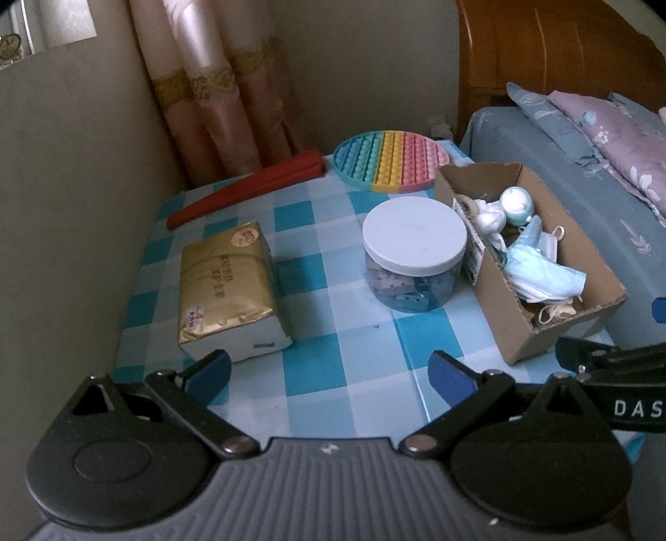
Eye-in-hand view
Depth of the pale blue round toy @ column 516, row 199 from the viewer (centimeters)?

29.5

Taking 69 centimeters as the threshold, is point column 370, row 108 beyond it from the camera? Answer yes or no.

yes

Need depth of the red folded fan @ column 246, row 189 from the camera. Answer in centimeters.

45.6

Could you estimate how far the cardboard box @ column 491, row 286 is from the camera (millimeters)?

249

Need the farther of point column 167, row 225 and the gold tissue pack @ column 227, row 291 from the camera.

point column 167, row 225

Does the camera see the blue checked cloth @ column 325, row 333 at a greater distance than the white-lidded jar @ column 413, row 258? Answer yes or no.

yes

